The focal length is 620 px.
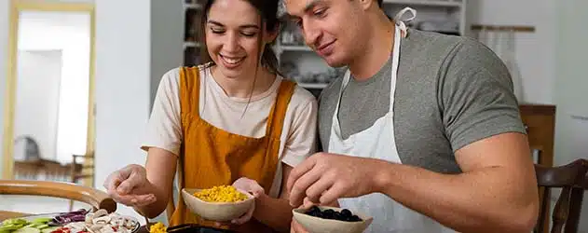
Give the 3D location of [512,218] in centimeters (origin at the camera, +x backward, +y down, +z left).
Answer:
(-99, 16, -35)

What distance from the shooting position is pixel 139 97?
239 cm

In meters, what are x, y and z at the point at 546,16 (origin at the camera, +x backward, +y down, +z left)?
(-4.05, -0.65, -1.64)

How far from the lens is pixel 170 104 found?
4.55 feet

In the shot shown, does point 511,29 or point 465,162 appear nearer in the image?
point 465,162

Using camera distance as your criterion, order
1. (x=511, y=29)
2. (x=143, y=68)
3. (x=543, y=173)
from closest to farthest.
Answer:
(x=543, y=173) → (x=143, y=68) → (x=511, y=29)

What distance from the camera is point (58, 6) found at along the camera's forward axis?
5.64 metres

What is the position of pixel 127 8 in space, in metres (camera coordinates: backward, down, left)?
(-2.37, -0.41, 0.63)

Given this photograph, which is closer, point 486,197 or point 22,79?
point 486,197

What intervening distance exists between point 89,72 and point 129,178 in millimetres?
4802

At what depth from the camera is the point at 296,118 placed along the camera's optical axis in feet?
4.59

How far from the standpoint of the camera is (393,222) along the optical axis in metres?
1.24

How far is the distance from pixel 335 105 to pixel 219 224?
371 millimetres

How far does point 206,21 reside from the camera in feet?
4.41

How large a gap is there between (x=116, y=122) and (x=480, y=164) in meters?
1.73

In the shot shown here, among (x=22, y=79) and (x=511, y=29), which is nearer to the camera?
(x=511, y=29)

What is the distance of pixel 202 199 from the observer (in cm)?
111

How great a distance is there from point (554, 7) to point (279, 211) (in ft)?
11.0

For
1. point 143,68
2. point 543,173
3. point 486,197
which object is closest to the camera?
point 486,197

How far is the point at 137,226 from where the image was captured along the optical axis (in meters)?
1.04

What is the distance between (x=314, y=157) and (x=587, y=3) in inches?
121

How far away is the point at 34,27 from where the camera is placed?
566 centimetres

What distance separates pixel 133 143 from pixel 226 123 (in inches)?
44.3
